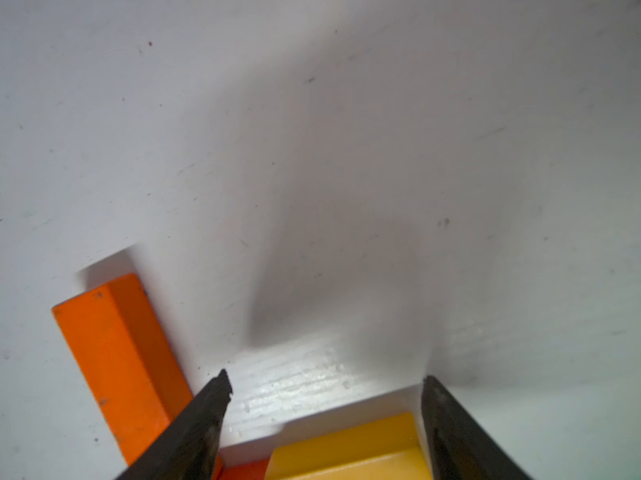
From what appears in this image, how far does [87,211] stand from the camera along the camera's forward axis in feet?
0.356

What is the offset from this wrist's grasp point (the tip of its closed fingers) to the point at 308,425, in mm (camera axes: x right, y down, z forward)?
(-5, 23, 19)

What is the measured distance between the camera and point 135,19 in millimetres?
94

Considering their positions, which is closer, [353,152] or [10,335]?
[353,152]

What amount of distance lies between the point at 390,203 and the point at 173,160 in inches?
3.20

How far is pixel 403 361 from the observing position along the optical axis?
4.11 inches

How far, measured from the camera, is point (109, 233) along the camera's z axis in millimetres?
109

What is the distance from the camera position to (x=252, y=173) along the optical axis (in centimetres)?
9.8

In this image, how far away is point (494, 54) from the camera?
3.26 inches

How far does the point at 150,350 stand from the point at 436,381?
0.108m

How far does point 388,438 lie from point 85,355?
12.1cm

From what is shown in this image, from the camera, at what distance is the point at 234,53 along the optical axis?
0.092m

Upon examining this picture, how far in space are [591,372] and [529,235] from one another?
0.051m

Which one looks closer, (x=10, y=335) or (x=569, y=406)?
(x=569, y=406)

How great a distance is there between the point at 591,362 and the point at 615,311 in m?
0.018

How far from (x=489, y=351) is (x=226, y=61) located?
0.135 metres

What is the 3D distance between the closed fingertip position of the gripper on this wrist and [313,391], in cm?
1.8

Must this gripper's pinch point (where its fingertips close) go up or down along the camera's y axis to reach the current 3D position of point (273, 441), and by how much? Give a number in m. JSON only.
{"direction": "down", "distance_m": 0.032}

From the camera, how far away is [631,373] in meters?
0.093

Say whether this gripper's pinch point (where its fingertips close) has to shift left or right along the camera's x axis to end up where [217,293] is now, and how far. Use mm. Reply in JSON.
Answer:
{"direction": "left", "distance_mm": 41}

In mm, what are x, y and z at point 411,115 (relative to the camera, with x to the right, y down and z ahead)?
(30, -38, 89)

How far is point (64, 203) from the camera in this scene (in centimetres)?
10.9

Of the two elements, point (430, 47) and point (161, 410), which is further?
point (161, 410)

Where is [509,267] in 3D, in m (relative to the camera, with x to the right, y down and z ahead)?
(0.065, 0.009, 0.093)

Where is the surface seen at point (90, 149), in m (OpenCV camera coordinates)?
(-0.090, -0.033, 0.104)
